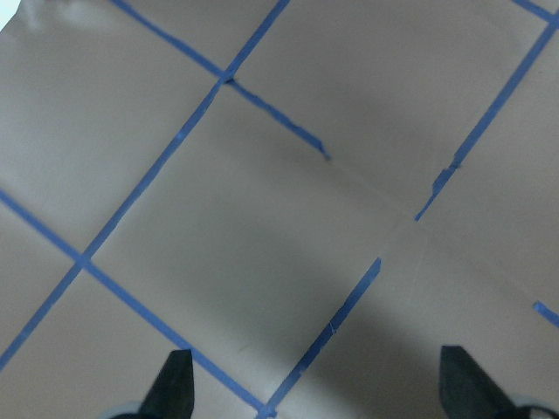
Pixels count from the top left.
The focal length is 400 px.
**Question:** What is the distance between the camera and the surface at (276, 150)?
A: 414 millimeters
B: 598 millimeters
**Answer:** A

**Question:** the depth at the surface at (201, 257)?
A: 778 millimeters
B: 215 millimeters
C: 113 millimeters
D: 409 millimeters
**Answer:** D

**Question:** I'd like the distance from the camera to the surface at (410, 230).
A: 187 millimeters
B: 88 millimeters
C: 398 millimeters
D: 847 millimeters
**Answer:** C

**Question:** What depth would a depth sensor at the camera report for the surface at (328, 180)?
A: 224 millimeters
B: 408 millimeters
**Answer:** B

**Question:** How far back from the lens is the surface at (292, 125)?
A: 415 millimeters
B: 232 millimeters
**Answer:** A

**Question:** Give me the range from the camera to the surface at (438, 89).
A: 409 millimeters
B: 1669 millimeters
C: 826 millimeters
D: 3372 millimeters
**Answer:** A

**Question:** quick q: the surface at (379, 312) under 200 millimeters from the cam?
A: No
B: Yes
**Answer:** A

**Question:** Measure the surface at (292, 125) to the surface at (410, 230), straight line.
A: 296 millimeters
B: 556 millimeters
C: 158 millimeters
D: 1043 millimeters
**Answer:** C

